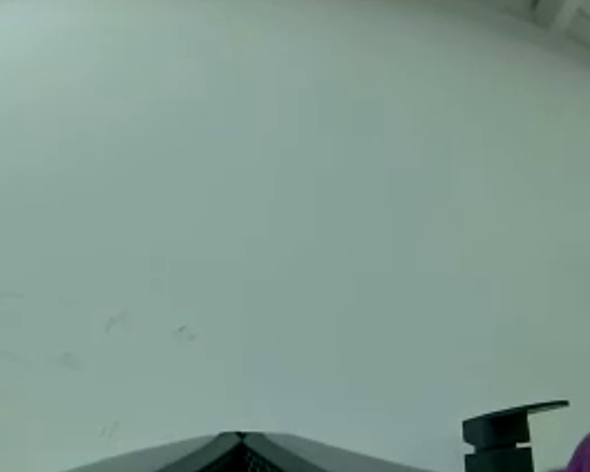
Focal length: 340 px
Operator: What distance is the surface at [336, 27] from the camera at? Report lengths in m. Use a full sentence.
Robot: Looking through the camera, the surface at [336, 27] is about 0.818 m away.
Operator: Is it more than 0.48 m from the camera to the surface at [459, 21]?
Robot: yep
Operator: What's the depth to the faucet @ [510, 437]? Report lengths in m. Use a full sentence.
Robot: In this image, the depth of the faucet @ [510, 437] is roughly 0.219 m.
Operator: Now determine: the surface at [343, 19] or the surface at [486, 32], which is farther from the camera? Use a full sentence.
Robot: Of the surface at [343, 19] and the surface at [486, 32], the one with the larger depth is the surface at [486, 32].
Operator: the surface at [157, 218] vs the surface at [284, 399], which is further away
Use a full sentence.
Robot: For the surface at [157, 218] versus the surface at [284, 399], the deeper object is the surface at [157, 218].
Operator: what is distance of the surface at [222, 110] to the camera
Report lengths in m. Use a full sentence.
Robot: The surface at [222, 110] sits 0.519 m from the camera.
